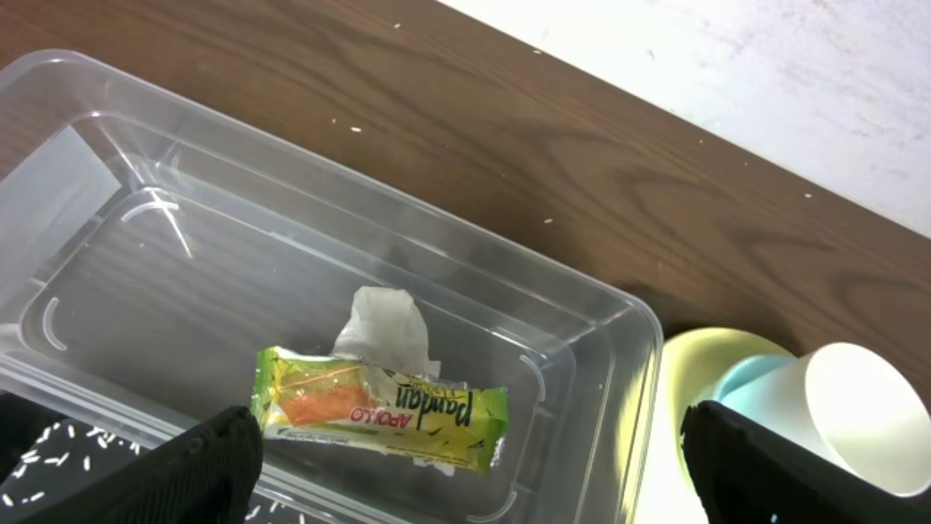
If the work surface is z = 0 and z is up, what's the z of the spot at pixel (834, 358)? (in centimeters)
Around 9.1 cm
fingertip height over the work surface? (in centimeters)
Around 19.8 cm
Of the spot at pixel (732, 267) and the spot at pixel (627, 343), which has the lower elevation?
The spot at pixel (732, 267)
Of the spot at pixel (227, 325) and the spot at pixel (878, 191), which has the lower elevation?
The spot at pixel (227, 325)
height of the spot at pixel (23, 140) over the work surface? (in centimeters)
Around 7.2 cm
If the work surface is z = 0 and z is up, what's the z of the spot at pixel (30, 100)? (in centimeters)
Around 8.6 cm
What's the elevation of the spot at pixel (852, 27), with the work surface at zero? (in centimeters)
Around 12.5 cm
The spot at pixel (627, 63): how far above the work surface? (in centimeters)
Around 2.6 cm
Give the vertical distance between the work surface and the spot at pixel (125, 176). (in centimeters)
Around 2.0 cm
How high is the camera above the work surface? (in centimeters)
Around 29.6 cm
